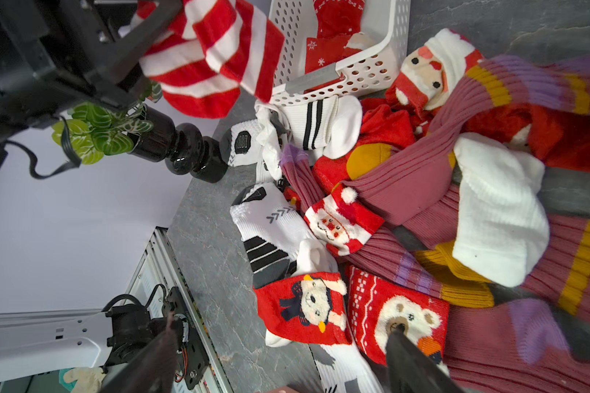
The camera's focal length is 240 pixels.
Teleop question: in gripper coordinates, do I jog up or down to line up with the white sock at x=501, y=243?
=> down
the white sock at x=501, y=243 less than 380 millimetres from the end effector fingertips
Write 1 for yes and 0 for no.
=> 1
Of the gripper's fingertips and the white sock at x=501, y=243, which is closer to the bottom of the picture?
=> the gripper's fingertips
